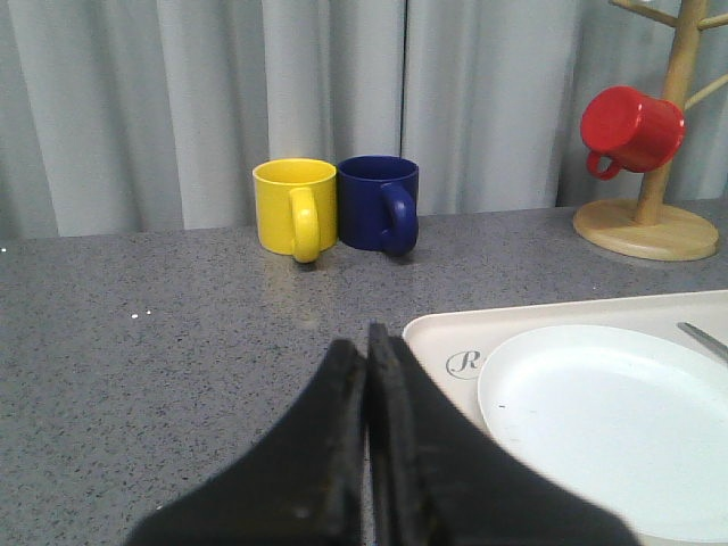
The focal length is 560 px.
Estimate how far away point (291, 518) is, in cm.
5.8
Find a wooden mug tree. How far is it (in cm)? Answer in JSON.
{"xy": [643, 228], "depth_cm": 62.3}
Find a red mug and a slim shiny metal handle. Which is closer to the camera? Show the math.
Red mug: pixel (630, 127), depth ≈ 51.7 cm
Slim shiny metal handle: pixel (706, 340), depth ≈ 44.4 cm
Comparison: 44.4 < 51.7
Answer: slim shiny metal handle
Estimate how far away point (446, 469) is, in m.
0.070
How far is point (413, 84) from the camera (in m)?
0.612
